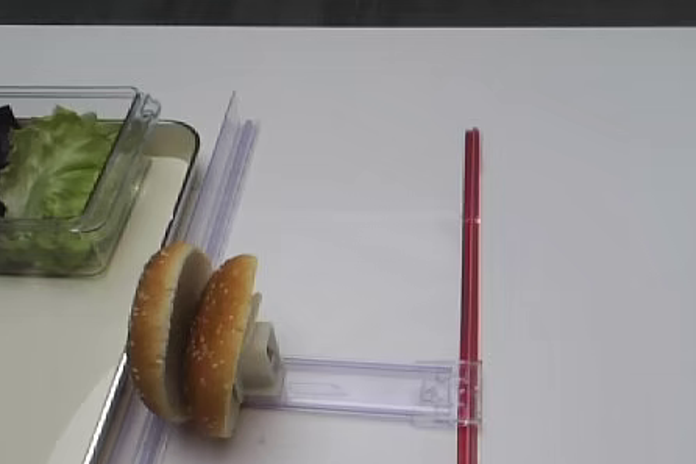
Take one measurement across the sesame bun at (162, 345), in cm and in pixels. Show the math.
Physical span ≈ 8.0 cm
Edges: (152, 411), (178, 243)
Span in the image = √((178 - 152)² + (411 - 243)²) = 170 px
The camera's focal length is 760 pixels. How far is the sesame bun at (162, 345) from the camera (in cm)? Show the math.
Distance = focal length × physical span / span in the image = 760 × 8.0 / 170 = 35.8 cm
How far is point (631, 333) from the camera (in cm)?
42.9
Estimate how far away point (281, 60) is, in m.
0.621
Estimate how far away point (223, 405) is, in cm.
35.0
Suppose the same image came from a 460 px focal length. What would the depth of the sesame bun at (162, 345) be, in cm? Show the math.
Distance = focal length × physical span / span in the image = 460 × 8.0 / 170 = 21.6 cm
